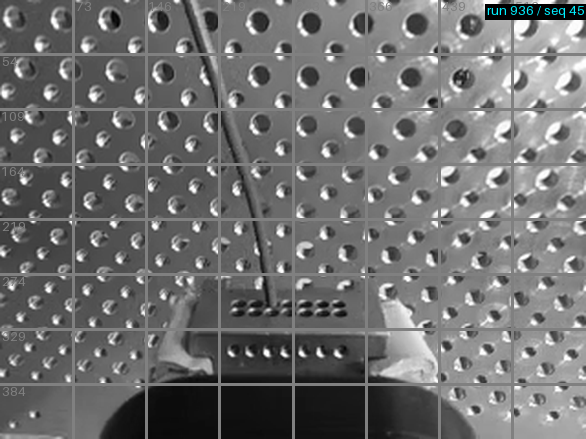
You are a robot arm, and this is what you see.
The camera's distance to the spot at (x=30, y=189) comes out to 26 cm.
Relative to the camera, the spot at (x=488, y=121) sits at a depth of 23 cm.
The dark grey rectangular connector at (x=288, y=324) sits 11 cm from the camera.
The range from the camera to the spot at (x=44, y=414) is 32 cm.
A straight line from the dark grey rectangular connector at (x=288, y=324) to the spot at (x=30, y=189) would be 19 cm long.
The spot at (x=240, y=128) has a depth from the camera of 24 cm.
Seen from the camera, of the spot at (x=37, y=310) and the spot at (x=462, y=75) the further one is the spot at (x=37, y=310).
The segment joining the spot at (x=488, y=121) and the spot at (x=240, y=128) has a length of 10 cm.
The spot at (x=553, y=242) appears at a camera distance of 25 cm.
